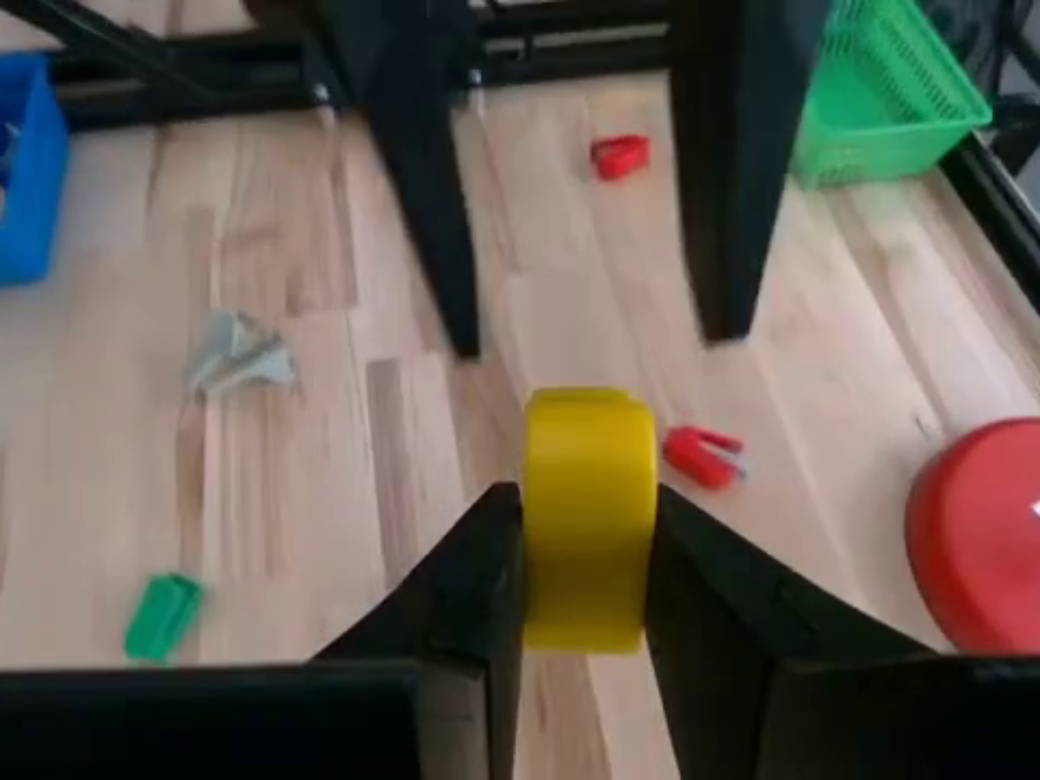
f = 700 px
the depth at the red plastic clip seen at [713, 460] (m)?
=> 0.359
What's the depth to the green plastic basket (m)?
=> 0.506
